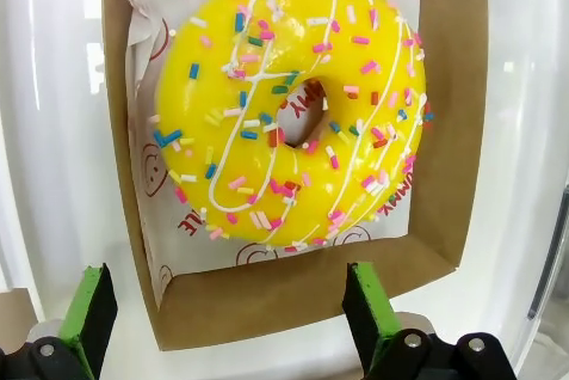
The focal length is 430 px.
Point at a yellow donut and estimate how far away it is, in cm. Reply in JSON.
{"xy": [286, 26], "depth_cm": 11.3}
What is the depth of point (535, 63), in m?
0.200
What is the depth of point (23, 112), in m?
0.123
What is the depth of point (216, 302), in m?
0.152
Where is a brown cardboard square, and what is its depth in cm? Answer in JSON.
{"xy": [215, 307], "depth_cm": 15.0}
